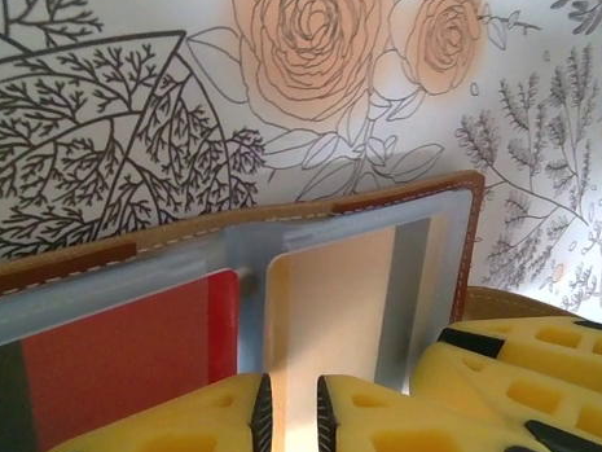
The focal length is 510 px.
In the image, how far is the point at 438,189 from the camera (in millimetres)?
127

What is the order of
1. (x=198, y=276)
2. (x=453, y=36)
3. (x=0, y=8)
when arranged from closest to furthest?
(x=0, y=8)
(x=198, y=276)
(x=453, y=36)

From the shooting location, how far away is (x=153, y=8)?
0.249 ft

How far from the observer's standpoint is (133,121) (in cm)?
8.0

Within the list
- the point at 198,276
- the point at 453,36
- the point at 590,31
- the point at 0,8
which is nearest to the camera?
the point at 0,8

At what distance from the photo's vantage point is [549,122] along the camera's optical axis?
6.73 inches

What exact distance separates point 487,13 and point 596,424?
0.098m

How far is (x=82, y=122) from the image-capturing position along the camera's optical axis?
75 millimetres

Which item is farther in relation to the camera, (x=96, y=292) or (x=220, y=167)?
(x=220, y=167)

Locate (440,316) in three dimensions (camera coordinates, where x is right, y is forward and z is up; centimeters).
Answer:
(3.8, 14.0, -2.5)

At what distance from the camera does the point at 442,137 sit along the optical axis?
0.134 meters

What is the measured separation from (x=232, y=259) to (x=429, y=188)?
0.059m

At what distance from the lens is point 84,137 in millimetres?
76

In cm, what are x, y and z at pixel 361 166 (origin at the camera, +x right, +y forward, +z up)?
(1.4, 11.8, 1.4)

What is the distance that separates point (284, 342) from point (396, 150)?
0.055m

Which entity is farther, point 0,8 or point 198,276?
point 198,276

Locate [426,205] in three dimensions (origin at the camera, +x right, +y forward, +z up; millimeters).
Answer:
(30, 120, 5)

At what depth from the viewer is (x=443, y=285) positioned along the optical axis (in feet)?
0.442

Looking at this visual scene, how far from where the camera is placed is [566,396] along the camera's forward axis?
4.11 inches

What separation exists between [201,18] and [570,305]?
229mm

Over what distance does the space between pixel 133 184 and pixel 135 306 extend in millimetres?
21

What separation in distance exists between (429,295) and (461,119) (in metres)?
0.048
